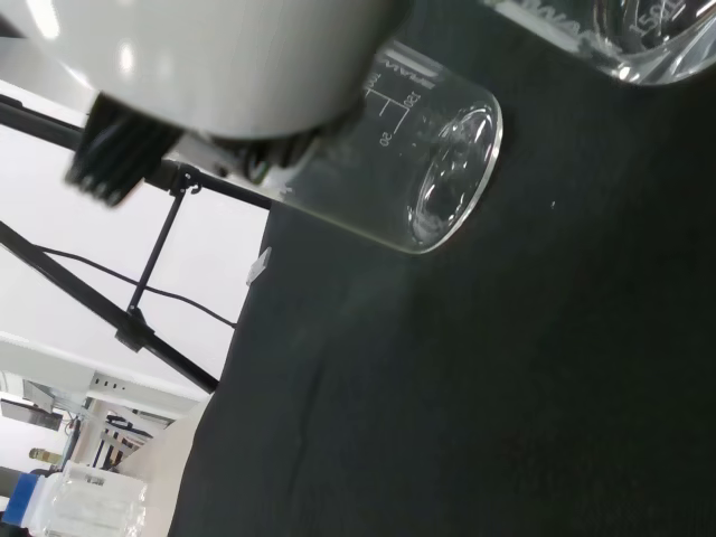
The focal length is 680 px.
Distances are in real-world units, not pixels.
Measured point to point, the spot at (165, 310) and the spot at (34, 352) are 1.37 metres apart.
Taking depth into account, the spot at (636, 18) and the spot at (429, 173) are 0.13 metres apart.
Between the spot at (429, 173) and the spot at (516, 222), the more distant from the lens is the spot at (429, 173).
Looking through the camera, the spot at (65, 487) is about 0.64 metres away.
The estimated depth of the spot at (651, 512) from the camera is 0.11 metres.
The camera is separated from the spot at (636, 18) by 0.13 metres.
